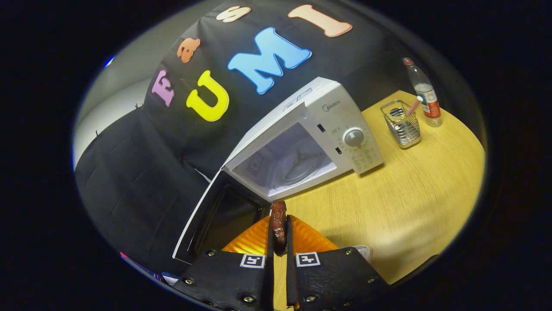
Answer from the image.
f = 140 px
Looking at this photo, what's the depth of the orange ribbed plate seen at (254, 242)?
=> Close to 8.5 cm.
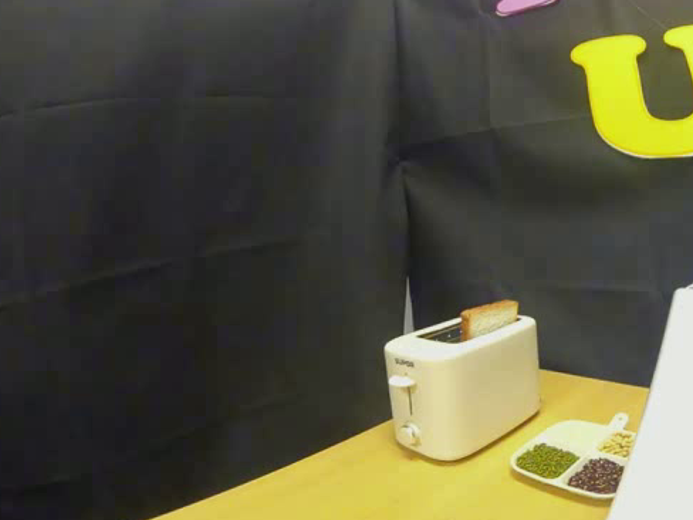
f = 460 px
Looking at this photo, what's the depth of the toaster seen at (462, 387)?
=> Close to 51.3 cm.
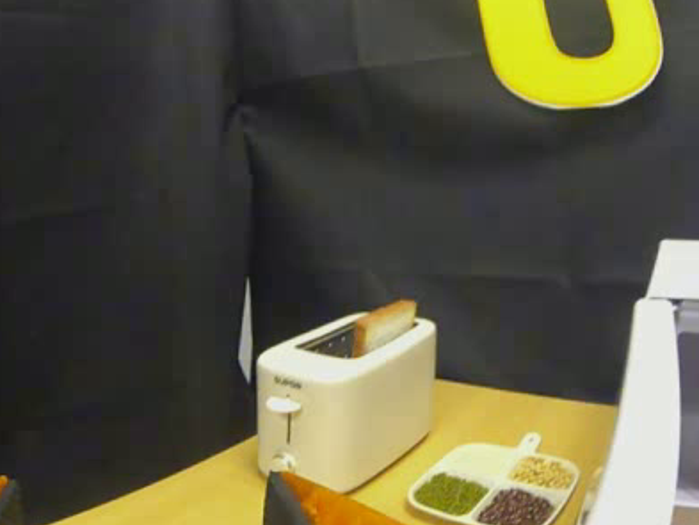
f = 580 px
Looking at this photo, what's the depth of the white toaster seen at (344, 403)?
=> Close to 53.3 cm.
